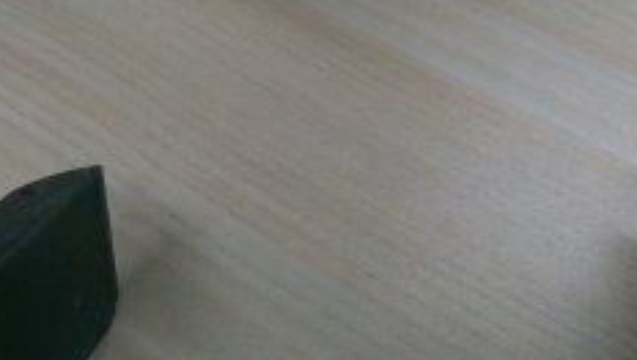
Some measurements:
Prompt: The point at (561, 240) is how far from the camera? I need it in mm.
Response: about 100 mm

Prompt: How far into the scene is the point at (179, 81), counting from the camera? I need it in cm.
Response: about 11.6 cm

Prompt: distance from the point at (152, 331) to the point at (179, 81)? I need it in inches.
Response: about 1.8 in

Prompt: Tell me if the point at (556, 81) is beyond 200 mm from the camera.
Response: no

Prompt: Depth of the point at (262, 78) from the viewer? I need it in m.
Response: about 0.115 m

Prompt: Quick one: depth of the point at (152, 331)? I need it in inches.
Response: about 3.8 in

